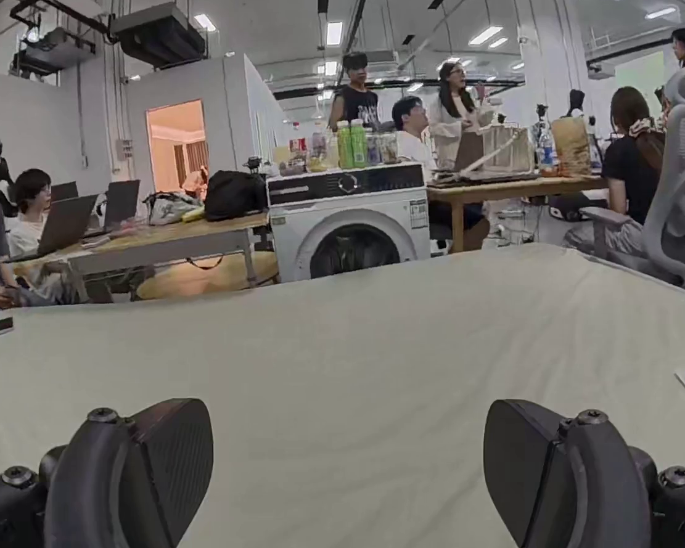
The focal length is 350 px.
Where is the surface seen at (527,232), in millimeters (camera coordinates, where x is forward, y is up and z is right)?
(3449, 422, 2008)

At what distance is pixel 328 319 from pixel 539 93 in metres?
6.62

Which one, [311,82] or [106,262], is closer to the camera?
[106,262]

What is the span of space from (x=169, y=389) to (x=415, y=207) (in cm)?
103.2

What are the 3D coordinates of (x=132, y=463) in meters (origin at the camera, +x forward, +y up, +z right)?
(0.072, -0.050, -0.053)

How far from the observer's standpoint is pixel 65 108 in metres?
4.20

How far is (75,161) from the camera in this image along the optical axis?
4598 mm

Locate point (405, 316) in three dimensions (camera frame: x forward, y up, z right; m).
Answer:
(0.663, -0.082, 0.120)

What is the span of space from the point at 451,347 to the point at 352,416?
20.4 cm

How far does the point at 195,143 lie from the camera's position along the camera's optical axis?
5884 millimetres

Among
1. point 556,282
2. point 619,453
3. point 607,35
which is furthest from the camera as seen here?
point 607,35

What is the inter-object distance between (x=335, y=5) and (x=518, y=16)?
4064 millimetres

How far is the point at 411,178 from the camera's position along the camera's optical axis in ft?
4.04

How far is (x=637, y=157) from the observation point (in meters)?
0.99

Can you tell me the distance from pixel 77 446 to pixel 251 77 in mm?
6944

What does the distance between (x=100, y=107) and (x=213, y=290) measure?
18.145ft

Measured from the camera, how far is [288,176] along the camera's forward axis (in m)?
1.21

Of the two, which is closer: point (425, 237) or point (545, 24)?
point (425, 237)

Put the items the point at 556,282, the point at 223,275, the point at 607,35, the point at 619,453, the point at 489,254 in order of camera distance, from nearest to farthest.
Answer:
the point at 619,453
the point at 556,282
the point at 489,254
the point at 223,275
the point at 607,35

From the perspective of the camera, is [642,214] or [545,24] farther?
[545,24]

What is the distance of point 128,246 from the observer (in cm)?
96.7

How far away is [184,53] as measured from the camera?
4.69 metres

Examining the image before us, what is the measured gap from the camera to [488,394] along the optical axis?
406mm
